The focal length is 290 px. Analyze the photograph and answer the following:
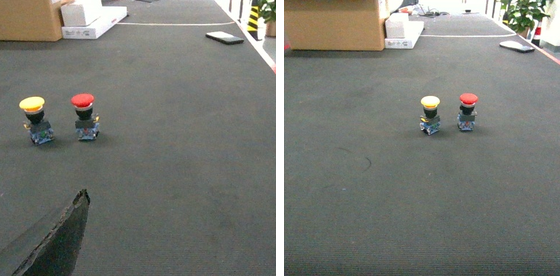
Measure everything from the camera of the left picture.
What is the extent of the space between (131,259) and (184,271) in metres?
0.06

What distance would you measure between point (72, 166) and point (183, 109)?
10.79 inches

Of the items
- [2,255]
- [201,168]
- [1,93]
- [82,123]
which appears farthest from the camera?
[1,93]

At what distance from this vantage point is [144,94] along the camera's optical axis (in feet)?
2.35

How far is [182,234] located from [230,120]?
1.022 ft

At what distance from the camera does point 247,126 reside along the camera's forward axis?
55.9 centimetres

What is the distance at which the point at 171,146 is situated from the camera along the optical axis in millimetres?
510

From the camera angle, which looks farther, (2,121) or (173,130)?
(2,121)

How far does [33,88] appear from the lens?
0.78 m

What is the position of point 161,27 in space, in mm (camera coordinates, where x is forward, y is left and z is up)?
(1350, -109, 516)

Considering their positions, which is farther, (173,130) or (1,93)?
(1,93)

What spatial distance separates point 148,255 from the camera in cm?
33.0

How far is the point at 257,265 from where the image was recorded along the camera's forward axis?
0.30 metres

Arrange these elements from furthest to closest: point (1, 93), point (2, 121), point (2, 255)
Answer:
1. point (1, 93)
2. point (2, 121)
3. point (2, 255)

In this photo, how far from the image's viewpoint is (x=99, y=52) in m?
1.03

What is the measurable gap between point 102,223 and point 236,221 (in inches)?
6.62

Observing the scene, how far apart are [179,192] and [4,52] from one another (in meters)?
0.91

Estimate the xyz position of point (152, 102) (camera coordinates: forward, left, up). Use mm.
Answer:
(675, -34, 82)

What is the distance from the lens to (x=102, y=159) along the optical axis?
0.49m

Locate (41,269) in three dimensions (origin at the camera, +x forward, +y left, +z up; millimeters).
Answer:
(75, 23, -32)

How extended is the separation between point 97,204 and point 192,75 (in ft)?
1.74

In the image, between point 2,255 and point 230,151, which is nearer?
point 2,255

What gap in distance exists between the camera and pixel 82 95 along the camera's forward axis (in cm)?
51.8
